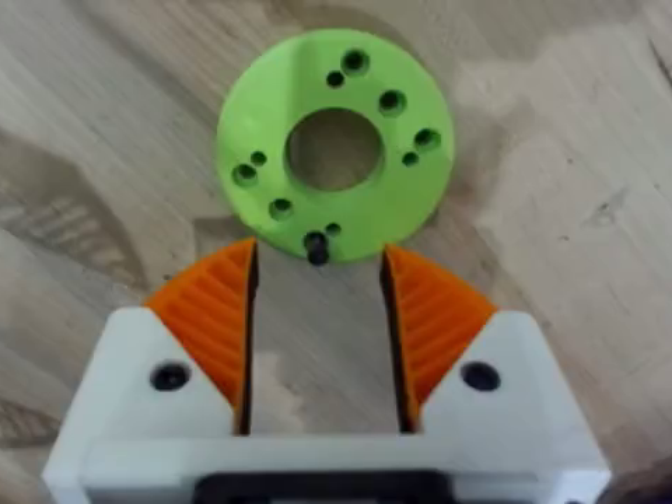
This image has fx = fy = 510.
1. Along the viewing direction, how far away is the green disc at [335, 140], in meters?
0.204 meters or so.
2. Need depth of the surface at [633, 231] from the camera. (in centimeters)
22.6 centimeters.
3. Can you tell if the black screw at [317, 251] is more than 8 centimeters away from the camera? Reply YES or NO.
YES
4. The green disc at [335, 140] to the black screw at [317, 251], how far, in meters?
approx 0.046 meters
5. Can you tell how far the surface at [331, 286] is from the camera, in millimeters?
The surface at [331, 286] sits about 235 millimeters away.
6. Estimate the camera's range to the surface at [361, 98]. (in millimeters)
It's about 179 millimeters away.
